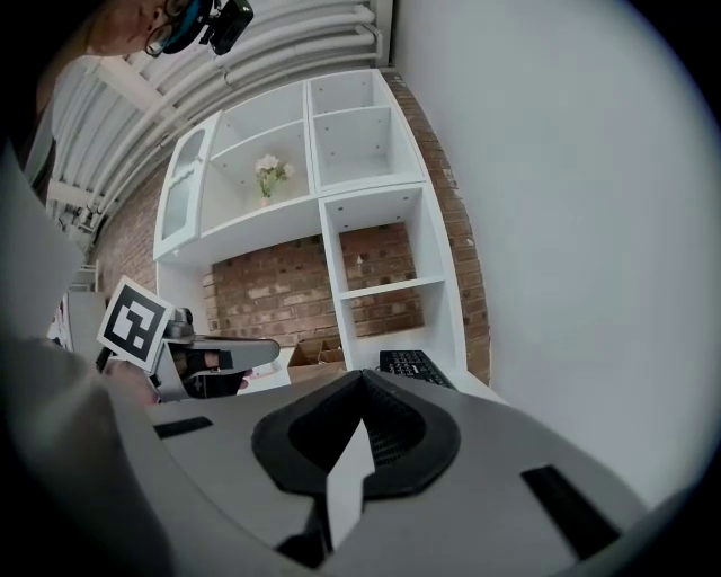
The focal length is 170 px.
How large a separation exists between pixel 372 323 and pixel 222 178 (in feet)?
2.869

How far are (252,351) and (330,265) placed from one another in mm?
265

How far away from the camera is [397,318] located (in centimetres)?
69.2

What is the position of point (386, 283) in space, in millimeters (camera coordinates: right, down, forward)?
(104, -16, 698)

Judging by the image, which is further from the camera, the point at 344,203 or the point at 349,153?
the point at 349,153

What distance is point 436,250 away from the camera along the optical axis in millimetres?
403

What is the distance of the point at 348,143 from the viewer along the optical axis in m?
0.551

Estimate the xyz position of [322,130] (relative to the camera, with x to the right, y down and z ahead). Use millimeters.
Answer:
(-137, -551, 463)

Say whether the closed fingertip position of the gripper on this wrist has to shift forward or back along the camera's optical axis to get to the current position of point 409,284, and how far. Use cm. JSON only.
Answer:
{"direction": "forward", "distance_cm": 28.1}

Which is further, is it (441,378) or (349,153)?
(349,153)

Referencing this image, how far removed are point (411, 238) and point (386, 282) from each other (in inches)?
8.15

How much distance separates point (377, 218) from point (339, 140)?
355 mm

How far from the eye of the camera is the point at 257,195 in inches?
25.30

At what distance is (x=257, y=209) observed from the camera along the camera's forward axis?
2.109ft

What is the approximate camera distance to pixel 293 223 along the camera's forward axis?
0.511 m

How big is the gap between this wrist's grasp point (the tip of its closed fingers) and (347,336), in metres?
0.298

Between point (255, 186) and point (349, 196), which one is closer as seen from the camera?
point (349, 196)

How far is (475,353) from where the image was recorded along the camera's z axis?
2.216ft

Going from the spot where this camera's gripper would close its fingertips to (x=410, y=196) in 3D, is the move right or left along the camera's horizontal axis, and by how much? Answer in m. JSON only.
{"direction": "right", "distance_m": 0.143}

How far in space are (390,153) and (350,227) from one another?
13.54 inches

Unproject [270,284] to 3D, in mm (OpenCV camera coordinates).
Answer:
(-411, -12, 716)

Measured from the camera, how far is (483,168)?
504 mm

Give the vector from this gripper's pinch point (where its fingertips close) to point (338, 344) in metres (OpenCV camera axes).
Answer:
(-0.072, 0.141, 0.451)

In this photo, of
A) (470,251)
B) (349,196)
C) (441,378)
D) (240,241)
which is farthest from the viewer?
(470,251)

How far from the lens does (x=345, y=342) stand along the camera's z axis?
38.8 cm

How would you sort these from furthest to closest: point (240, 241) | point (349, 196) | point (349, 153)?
1. point (349, 153)
2. point (240, 241)
3. point (349, 196)

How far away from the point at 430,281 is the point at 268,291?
2.209 feet
